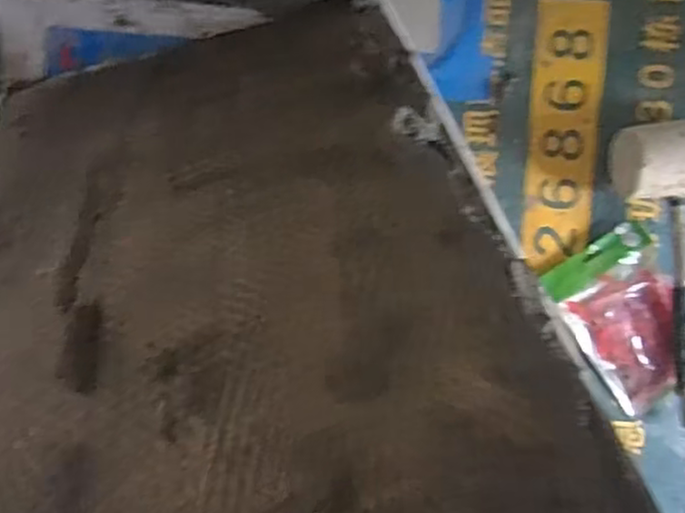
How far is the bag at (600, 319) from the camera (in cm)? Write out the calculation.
Edges: (584, 248), (673, 389)
Physical size ~ 16.5 cm
Apparent size = sqrt((673 - 584)**2 + (389 - 248)**2) = 167 px
Focal length ~ 700 px
Distance = focal length * physical size / apparent size = 700 * 16.5 / 167 = 69.2 cm
